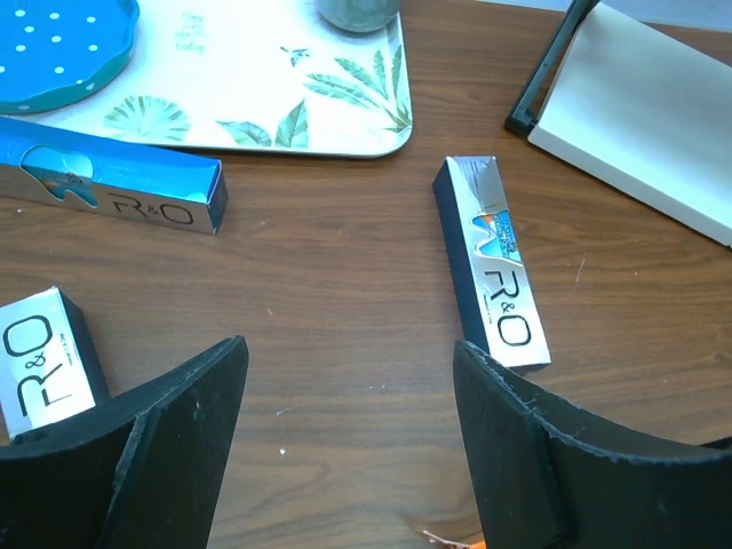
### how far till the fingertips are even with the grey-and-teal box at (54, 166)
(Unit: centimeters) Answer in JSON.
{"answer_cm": 18.9}

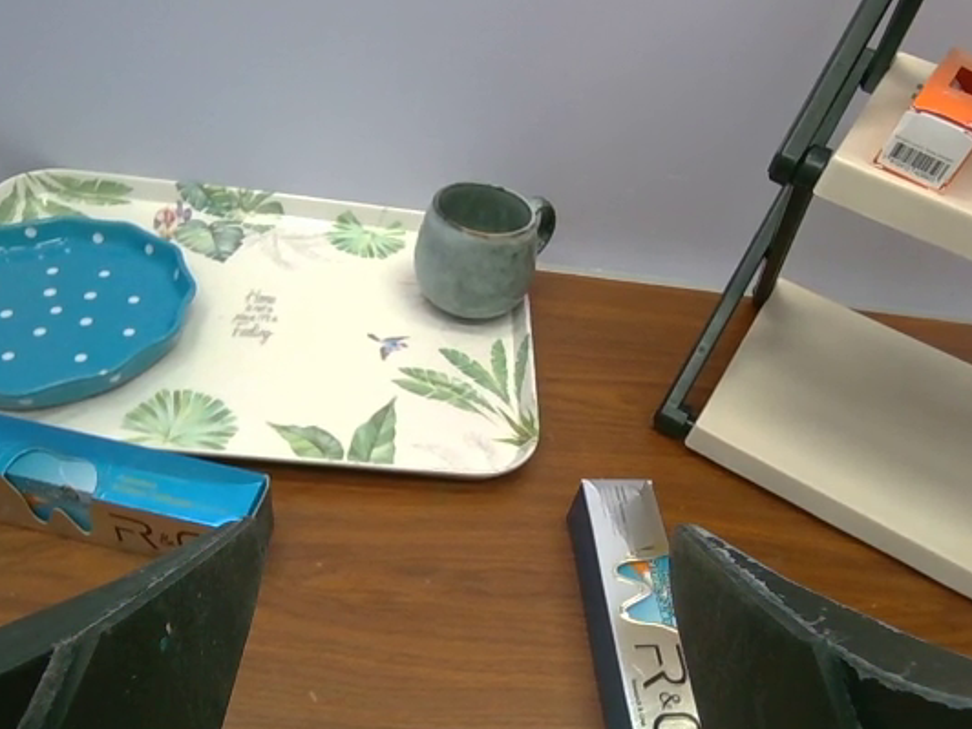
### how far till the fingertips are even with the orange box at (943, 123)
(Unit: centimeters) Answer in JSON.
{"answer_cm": 25.1}

